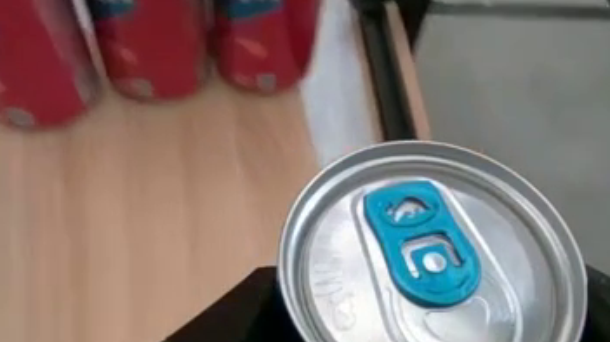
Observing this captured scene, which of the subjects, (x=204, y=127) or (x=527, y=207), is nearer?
(x=527, y=207)

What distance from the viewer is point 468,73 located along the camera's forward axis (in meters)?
1.616

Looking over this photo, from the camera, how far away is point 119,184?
32.6 cm

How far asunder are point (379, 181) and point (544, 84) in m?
1.688

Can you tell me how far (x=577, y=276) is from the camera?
9.0 cm

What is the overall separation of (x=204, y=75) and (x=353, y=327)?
291 millimetres

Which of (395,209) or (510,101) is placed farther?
(510,101)

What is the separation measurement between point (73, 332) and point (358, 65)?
0.281 meters

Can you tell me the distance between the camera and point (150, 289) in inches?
11.62

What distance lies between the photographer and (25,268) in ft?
0.974

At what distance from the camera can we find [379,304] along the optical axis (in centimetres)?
9.0

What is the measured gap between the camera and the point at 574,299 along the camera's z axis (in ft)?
0.291

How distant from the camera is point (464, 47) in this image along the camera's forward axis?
5.490ft

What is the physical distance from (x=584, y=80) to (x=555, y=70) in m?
0.096

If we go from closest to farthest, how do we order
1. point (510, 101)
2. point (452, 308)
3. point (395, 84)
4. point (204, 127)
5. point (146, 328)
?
point (452, 308), point (146, 328), point (204, 127), point (395, 84), point (510, 101)

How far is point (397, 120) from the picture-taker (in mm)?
415

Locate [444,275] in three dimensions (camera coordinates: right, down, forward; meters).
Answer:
(0.024, 0.018, 0.092)

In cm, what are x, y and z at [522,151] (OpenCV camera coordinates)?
(59.0, -5.3, 147.4)

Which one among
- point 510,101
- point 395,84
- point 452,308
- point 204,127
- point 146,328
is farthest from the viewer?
point 510,101

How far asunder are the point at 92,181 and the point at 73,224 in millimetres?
28

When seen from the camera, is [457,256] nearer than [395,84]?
Yes

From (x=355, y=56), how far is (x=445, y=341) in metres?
0.387

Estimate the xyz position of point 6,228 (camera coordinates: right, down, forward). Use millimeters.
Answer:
(-153, 30, 308)
